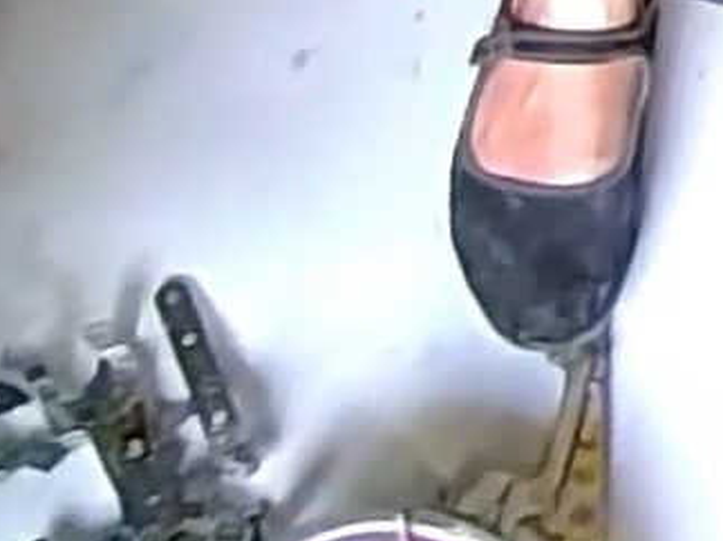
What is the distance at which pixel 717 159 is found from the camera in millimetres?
870

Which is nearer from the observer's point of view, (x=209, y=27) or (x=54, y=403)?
(x=54, y=403)

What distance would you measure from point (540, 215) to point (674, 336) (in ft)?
0.32

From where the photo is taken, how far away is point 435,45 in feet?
3.01

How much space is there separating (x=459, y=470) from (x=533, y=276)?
0.331ft

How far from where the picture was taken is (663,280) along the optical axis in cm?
85.1

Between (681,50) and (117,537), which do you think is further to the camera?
(681,50)

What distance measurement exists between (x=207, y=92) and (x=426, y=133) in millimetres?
123

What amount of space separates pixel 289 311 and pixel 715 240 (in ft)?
0.72

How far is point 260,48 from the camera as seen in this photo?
928mm

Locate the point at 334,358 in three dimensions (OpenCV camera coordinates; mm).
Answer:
(-12, 43, 839)

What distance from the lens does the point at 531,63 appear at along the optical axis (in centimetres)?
82.5

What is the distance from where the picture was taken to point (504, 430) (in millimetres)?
829

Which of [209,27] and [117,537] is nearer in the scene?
[117,537]

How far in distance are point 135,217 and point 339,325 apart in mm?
125

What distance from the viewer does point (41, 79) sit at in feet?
3.03

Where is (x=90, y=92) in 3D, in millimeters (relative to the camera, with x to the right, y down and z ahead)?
(-143, -96, 922)

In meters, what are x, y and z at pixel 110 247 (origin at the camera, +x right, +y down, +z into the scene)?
(-0.125, -0.013, 0.879)

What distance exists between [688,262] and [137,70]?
0.32 m

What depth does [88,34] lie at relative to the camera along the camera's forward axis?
941 millimetres

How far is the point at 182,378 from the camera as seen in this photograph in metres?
0.85
